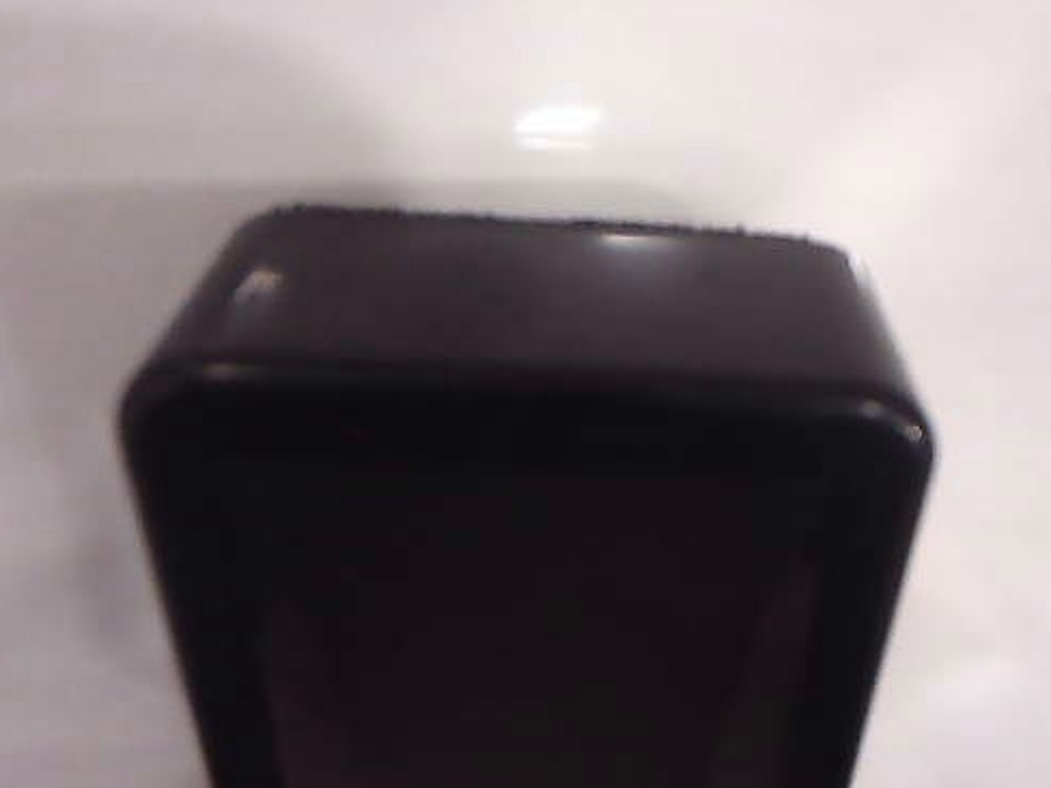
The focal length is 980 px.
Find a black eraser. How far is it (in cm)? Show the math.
Location: (533, 595)
Edges: (157, 580), (893, 612)
Size in the image = √((893 − 157)² + (612 − 580)²) = 737 px
Physical size ≈ 5.1 cm
Distance from the camera = focal length × physical size / size in the image = 980 × 5.1 / 737 = 6.8 cm
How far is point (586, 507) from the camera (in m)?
0.065
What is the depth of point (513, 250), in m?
0.070
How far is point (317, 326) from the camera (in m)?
0.063
